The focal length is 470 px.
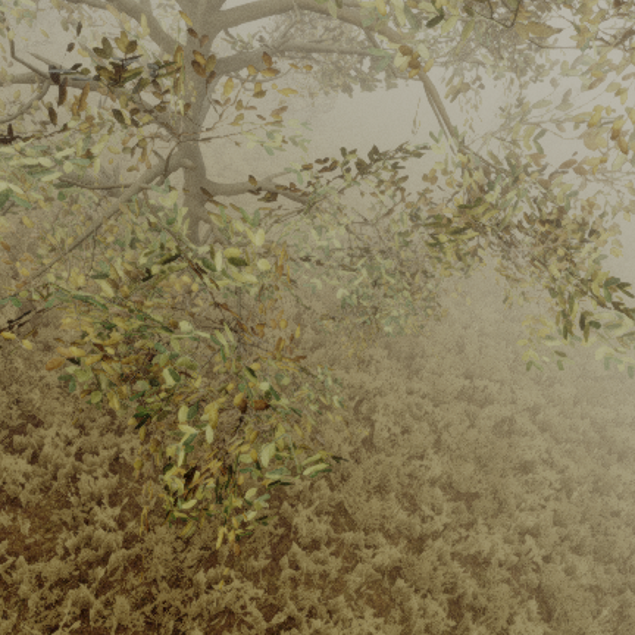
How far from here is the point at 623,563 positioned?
7.55 metres

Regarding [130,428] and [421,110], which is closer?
[130,428]

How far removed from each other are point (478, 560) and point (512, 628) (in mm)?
1088

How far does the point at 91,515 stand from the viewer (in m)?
6.09

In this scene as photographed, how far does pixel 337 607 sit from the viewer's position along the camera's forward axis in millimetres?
5899

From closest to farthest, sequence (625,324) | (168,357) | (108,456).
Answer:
(168,357)
(625,324)
(108,456)

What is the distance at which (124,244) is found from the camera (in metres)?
4.48

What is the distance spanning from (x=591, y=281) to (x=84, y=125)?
4.47m

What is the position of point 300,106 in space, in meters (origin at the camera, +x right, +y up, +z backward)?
(-0.56, 8.19, -18.34)

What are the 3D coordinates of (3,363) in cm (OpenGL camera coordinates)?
(-429, -63, -707)

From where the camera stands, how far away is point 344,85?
26.9 ft

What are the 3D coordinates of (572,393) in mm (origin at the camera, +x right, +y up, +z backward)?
(5777, -1704, -10041)

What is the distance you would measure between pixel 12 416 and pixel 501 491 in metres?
7.34

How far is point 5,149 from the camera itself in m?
4.30

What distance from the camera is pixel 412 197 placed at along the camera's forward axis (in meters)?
16.6

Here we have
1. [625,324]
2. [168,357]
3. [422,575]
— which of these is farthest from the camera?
[422,575]

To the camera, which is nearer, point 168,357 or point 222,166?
point 168,357

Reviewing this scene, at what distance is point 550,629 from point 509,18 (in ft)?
23.9

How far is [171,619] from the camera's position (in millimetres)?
5502

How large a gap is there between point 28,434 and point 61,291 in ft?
13.0

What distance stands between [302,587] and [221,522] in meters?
1.33

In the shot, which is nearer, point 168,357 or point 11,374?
point 168,357

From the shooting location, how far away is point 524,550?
7.07 meters
